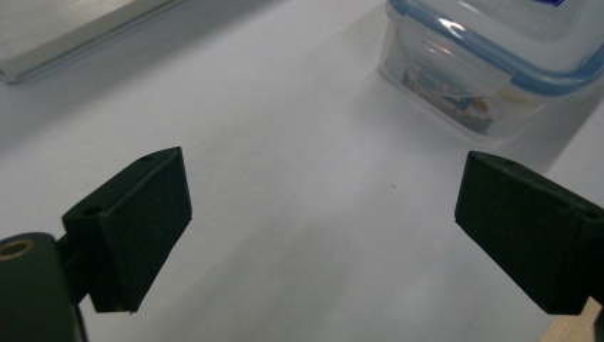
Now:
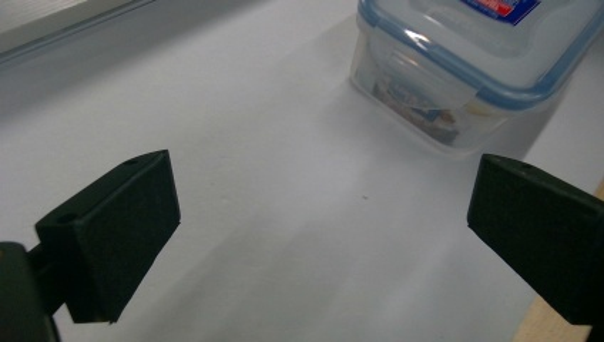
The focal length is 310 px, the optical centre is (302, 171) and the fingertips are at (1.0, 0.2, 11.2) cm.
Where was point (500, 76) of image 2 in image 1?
[538, 60]
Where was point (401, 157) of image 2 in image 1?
[431, 146]
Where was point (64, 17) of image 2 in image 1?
[112, 19]
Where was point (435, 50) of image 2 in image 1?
[467, 36]
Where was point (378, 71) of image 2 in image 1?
[407, 60]
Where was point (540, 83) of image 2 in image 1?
[584, 66]
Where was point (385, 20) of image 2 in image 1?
[415, 8]
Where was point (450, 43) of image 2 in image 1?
[485, 28]
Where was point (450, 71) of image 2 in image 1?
[484, 58]
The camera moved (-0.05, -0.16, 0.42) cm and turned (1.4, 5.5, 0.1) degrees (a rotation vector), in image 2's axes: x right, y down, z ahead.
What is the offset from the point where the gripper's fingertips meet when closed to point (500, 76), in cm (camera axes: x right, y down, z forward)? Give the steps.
Same point in image 1: (538, 60)
Lens distortion: small
With the camera's turn undone = (538, 60) rotated by (-1.4, -5.5, -0.1) degrees = (492, 75)
Shift in x = 492 - 500 = -8 px, too small to triangulate
Depth ≈ 12.0 cm
Right of the camera = (x - centre x) · depth / focal length = (500 - 302) · 12.0 / 310 = 7.7 cm
Down from the camera = (y - centre y) · depth / focal length = (76 - 171) · 12.0 / 310 = -3.7 cm
From the fingertips = (right, down, depth) - fingertips = (7.7, -3.7, 12.0) - (1.0, 0.2, 11.2) = (6.7, -3.9, 0.8) cm
Is that point where the fingertips would close? no
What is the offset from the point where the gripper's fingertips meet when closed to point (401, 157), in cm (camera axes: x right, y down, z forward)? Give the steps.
Same point in image 1: (431, 146)
Lens distortion: small
With the camera's turn undone = (431, 146) rotated by (-1.4, -5.5, -0.1) degrees = (397, 154)
Shift in x = 397 - 401 = -4 px, too small to triangulate
Depth ≈ 15.9 cm
Right of the camera = (x - centre x) · depth / focal length = (401 - 302) · 15.9 / 310 = 5.1 cm
Down from the camera = (y - centre y) · depth / focal length = (157 - 171) · 15.9 / 310 = -0.7 cm
From the fingertips = (right, down, depth) - fingertips = (5.1, -0.7, 15.9) - (1.0, 0.2, 11.2) = (4.1, -0.9, 4.7) cm
Is that point where the fingertips would close? no
